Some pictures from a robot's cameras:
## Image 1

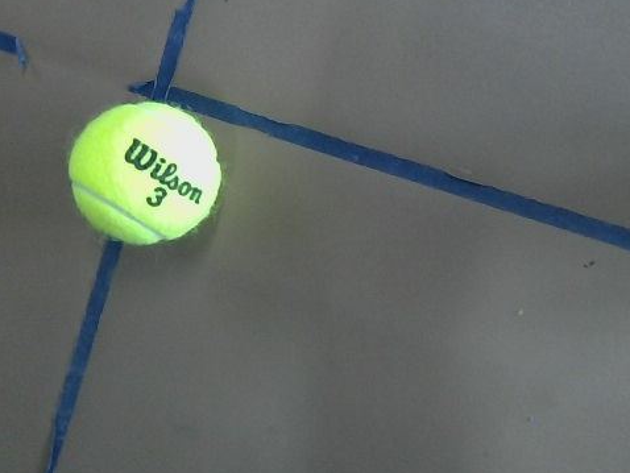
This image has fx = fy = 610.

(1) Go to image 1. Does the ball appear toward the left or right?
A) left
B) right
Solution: A) left
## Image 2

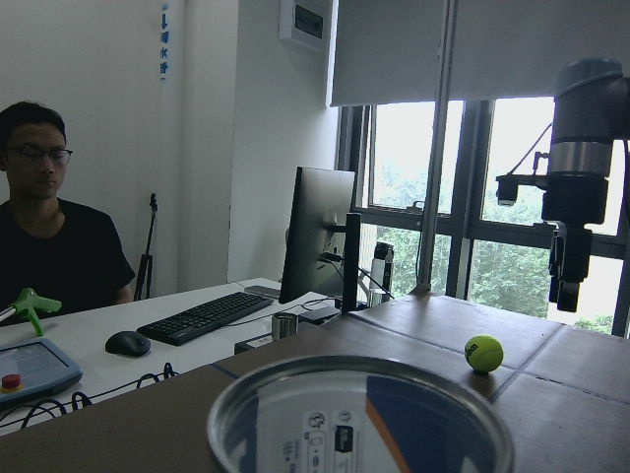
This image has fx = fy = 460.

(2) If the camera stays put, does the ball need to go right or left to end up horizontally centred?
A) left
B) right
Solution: A) left
